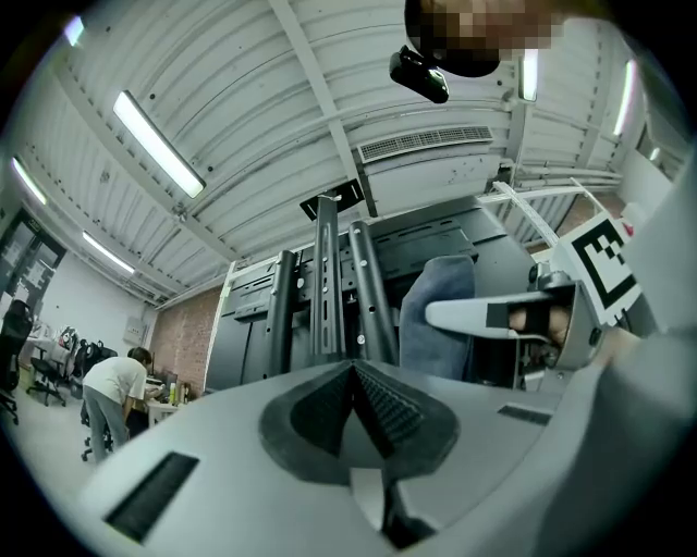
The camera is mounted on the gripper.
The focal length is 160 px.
Give me the depth of the stand @ (327, 283). Answer in inches.
14.7
How much is the distance from point (439, 144) to the stand @ (327, 283) (inches)?
59.4
Tell me the distance between the camera and point (450, 333). Answer in inches.
5.3
Compute the depth of point (362, 170) in camera coordinates. Answer in inches.
52.1
Point (240, 158) — depth (inches)?
46.5
Is the gap between the camera and point (439, 144) smaller than 30in?
no
point (304, 189) further than 100in from cam
no
